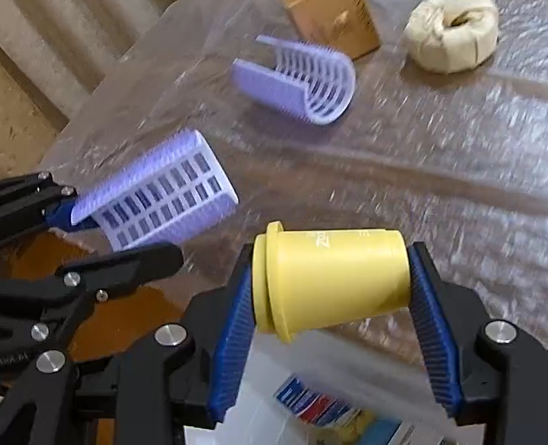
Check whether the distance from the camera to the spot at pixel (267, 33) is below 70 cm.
Yes.
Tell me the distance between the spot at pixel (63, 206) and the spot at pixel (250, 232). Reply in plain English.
The distance is about 9.6 cm.
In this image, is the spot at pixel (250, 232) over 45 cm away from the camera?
No.
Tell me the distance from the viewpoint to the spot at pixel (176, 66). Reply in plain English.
Approximately 34.0 cm.
